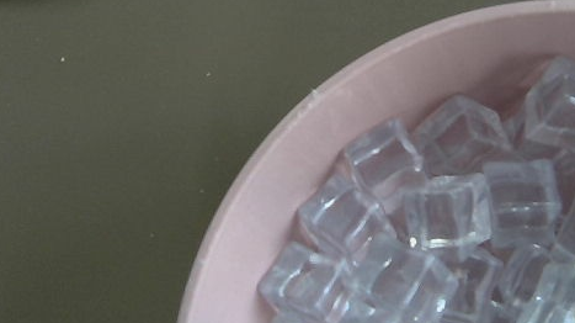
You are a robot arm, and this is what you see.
**What distance separates the ice located at (522, 188) from the camera?**
183 millimetres

**What's the grasp width for the ice located at (522, 188)?**
22 millimetres

